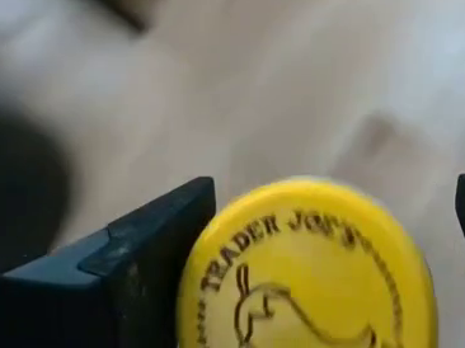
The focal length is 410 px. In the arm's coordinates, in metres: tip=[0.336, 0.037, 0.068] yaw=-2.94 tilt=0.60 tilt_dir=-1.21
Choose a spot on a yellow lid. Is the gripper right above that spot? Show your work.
Yellow lid: pixel (306, 277)
Where the gripper would land: (332, 194)
Gap right in the image ≈ -0.003 m
Gap up in the image ≈ -0.017 m
Image right, in the arm's axes = (cos(yaw), sin(yaw)) = (cos(-2.94), sin(-2.94)) = (-0.980, -0.200)
Image up, in the arm's axes = (-sin(yaw), cos(yaw)) = (0.200, -0.980)
Move = gap right × image right + gap up × image up = -0.003 × (-0.980, -0.200) + (-0.017) × (0.200, -0.980) = (0.000, 0.017) m
Goal = tip + move = (0.336, 0.037) + (0.000, 0.017) = (0.336, 0.054) m
Distance to move = √(0.000² + 0.017²) = 0.017 m
Lined up (within 0.02 m)? 0.017 < 0.02, so yes
